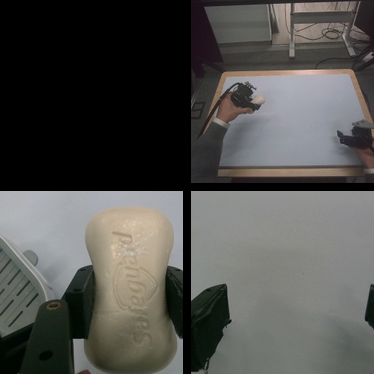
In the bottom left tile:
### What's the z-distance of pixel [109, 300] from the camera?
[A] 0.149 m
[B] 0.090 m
B

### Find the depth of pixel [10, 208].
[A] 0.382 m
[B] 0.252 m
B

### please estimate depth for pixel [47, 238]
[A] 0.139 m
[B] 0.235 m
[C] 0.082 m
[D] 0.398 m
B

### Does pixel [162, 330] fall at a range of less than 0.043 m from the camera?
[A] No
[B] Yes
A

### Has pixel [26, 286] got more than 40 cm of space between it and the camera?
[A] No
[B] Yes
A

